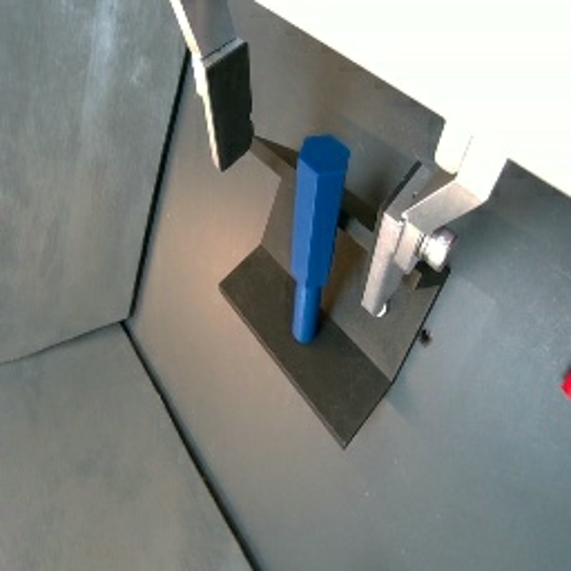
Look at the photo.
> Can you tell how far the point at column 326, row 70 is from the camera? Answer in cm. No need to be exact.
23 centimeters.
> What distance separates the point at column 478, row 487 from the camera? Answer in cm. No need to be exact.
18 centimeters.
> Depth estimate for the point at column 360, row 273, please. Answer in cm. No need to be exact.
21 centimeters.
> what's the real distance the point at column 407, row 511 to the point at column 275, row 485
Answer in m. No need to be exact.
0.10 meters.
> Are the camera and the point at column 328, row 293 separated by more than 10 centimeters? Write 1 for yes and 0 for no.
1
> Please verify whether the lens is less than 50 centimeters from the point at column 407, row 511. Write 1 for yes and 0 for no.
1
